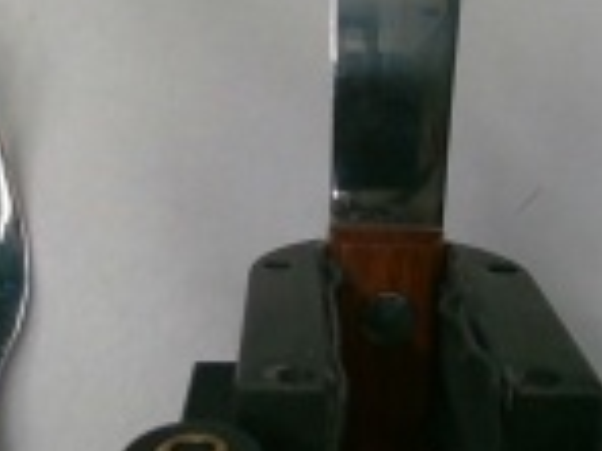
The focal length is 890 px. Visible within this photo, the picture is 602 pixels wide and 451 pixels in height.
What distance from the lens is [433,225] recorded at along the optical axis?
3.60 inches

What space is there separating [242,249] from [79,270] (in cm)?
2.7

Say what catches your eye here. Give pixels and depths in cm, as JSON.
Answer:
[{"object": "wooden-handled steel table knife", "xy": [388, 371], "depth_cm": 9.1}]

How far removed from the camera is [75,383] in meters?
0.140

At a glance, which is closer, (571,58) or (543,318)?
(543,318)

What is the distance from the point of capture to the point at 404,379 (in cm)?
9.1

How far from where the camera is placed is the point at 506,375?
0.073 m

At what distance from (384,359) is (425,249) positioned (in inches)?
0.48

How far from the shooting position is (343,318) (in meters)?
0.092

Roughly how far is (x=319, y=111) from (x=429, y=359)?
2.80 inches

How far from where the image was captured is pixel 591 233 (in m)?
0.149

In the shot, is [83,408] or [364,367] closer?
[364,367]

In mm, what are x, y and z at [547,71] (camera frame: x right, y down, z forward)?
(43, -27, 156)

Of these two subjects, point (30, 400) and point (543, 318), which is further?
point (30, 400)

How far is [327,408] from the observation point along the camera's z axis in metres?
0.072

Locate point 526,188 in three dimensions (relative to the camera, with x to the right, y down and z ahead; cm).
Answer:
(3.8, -0.6, 15.0)

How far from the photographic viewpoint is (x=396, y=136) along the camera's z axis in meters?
0.090
